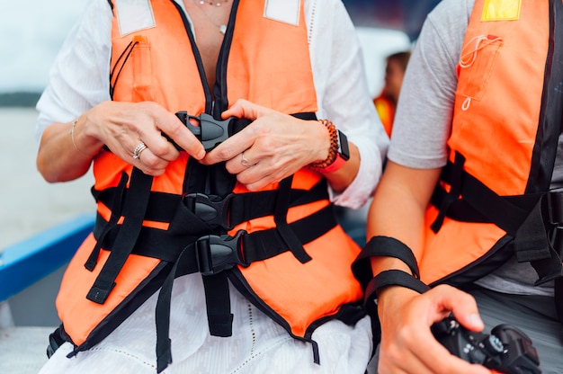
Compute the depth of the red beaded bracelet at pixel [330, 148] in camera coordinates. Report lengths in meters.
1.142
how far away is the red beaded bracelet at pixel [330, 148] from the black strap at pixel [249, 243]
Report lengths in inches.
7.2
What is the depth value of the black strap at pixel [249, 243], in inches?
42.4
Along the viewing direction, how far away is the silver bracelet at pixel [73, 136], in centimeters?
112.5
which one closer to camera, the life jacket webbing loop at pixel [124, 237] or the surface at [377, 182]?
life jacket webbing loop at pixel [124, 237]
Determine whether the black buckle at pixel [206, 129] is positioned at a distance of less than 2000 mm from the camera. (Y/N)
Y
